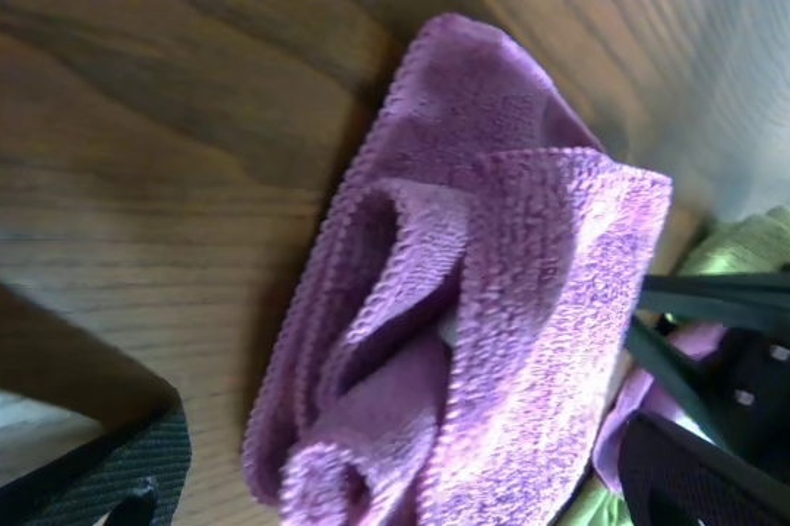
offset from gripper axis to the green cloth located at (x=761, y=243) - 266 mm right, 66 mm down
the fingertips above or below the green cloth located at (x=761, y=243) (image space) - below
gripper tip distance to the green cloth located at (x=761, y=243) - 369 mm
